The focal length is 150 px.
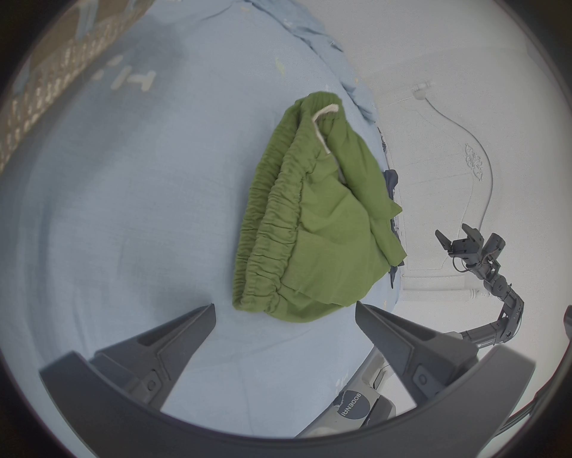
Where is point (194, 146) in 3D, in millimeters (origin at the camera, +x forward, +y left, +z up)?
(90, 62, 57)

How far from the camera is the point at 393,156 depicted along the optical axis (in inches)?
32.52

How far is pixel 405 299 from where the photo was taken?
26.32 inches

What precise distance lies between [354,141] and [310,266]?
0.481 ft

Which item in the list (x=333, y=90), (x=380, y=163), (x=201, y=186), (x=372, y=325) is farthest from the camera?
(x=380, y=163)

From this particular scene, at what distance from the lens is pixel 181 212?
3.24 inches

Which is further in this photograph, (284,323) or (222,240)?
(284,323)

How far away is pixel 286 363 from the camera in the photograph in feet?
0.396

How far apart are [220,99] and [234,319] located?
7.03 inches

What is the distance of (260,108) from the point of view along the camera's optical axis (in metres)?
0.137

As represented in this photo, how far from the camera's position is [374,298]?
13.39 inches

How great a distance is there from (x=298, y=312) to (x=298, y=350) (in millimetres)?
56

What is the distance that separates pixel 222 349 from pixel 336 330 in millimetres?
167

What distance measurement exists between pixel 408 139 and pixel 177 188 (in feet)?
4.022

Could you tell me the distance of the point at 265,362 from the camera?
106 millimetres

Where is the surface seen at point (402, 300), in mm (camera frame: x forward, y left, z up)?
(669, -631, -382)

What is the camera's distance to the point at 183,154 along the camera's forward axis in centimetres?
8.4

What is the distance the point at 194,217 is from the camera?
0.288ft

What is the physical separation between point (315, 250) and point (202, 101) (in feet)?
0.494

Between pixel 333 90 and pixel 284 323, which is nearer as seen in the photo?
pixel 284 323

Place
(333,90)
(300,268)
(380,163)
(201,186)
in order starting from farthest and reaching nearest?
(380,163)
(333,90)
(300,268)
(201,186)

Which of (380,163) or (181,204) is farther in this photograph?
(380,163)

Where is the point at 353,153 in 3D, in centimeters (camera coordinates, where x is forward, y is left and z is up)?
(15.5, -7.7, 8.6)
